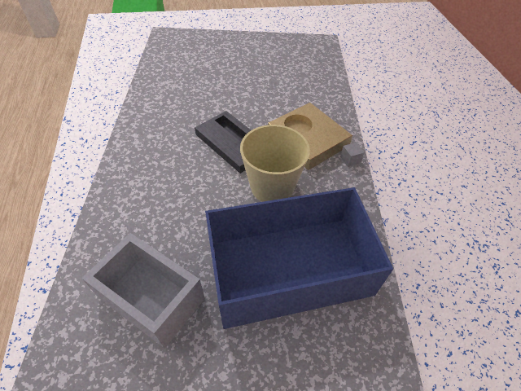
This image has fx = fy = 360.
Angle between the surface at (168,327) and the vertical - 0°
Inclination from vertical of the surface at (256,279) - 90°
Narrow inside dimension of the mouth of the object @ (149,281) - 1.9 in
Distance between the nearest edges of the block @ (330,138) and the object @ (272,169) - 1.1 in
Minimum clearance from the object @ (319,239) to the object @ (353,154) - 3.8 in
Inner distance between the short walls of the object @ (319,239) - 6.6 in
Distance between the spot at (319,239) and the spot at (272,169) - 5.0 in
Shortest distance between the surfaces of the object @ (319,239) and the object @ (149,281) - 0.6 in
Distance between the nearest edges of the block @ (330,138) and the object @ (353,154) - 0.3 in
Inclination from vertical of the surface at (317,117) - 90°
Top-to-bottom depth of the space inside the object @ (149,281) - 1.7 in
